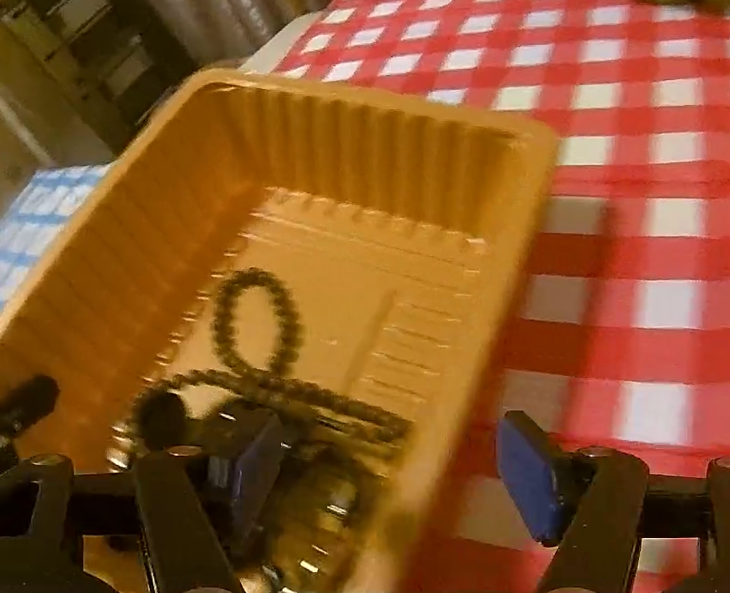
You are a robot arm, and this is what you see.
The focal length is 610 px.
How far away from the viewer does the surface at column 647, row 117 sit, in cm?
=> The range from the camera to the surface at column 647, row 117 is 34.5 cm.
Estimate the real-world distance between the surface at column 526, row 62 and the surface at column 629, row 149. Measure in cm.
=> The straight-line distance between the surface at column 526, row 62 and the surface at column 629, row 149 is 13.4 cm.
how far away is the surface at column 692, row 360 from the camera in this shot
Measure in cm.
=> In camera coordinates, the surface at column 692, row 360 has a depth of 24.1 cm.
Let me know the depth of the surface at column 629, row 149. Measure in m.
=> The camera sees the surface at column 629, row 149 at a depth of 0.335 m.
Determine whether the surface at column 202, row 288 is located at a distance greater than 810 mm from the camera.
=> no
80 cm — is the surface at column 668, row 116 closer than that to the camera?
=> yes
